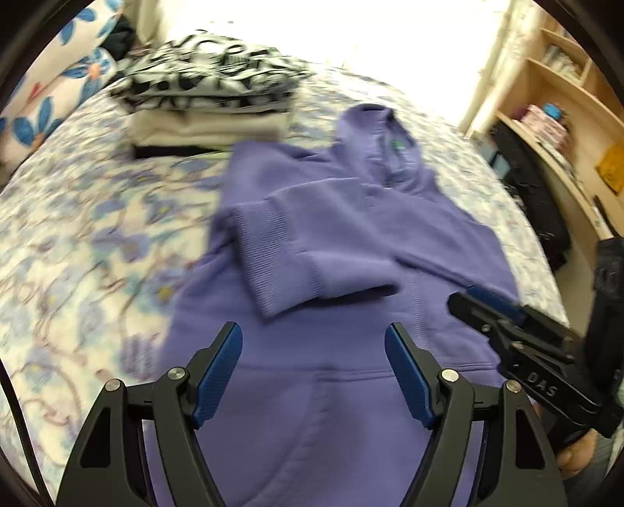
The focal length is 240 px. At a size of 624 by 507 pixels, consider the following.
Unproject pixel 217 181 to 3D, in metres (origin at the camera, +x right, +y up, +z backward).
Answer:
(-0.126, 0.113, -0.294)

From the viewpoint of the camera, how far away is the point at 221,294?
0.19 metres

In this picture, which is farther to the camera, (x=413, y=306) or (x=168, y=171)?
(x=168, y=171)

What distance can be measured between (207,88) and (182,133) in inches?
3.45

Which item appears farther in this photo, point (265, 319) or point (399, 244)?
point (399, 244)

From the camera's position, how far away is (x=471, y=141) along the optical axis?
1.09 m

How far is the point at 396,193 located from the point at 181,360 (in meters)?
0.35

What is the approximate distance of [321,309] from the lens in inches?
8.38

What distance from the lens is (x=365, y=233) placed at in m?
0.24

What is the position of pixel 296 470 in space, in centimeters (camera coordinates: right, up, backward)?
(-1.0, -14.3, -12.1)

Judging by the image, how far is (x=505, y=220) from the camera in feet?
1.60

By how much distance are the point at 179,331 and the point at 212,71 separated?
1.129 feet

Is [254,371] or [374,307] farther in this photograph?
[374,307]

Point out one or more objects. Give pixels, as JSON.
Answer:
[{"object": "bed", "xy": [98, 234]}]

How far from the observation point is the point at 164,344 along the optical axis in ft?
0.52

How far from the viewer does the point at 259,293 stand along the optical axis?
184 mm

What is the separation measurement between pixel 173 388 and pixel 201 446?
106 millimetres

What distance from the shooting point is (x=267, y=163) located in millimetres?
269
